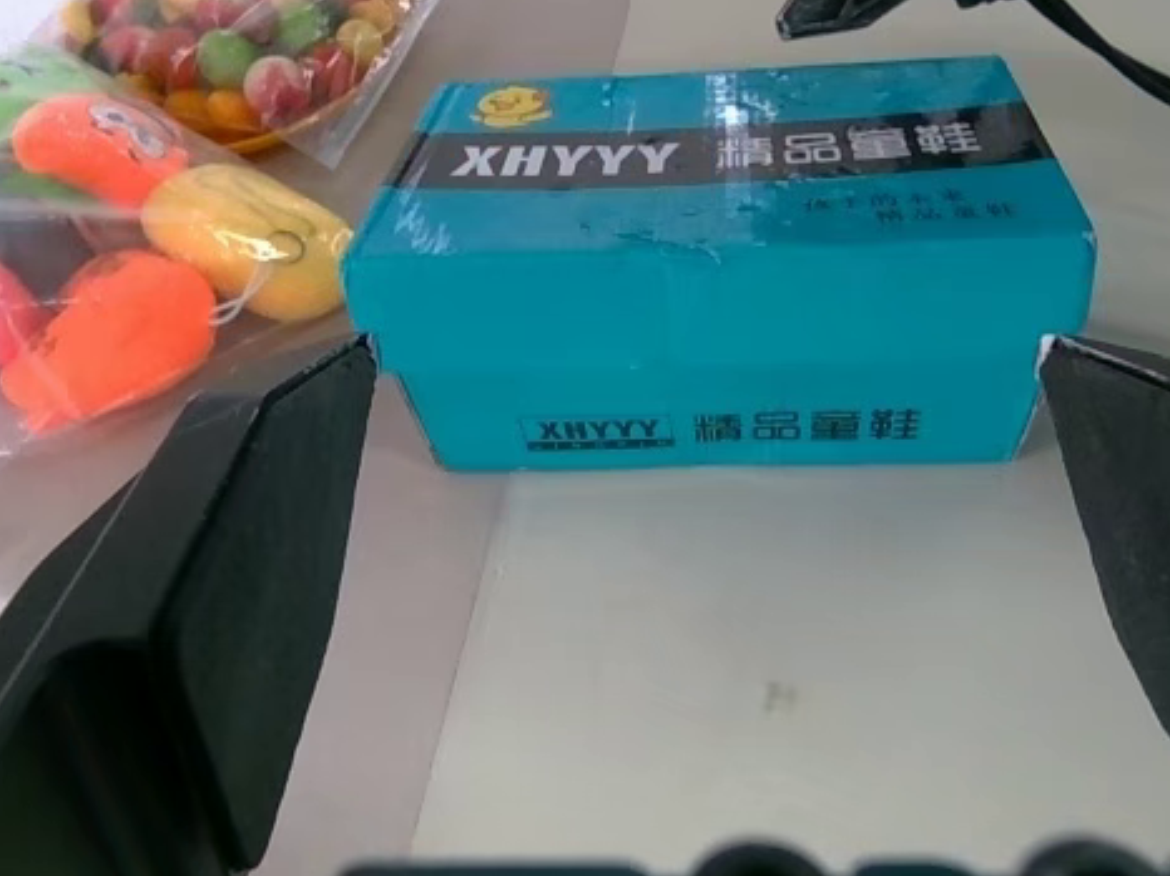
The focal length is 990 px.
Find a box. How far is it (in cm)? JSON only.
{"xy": [719, 257], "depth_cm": 27.2}
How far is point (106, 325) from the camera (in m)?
0.38
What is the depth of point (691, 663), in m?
0.31
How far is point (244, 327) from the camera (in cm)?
41.2
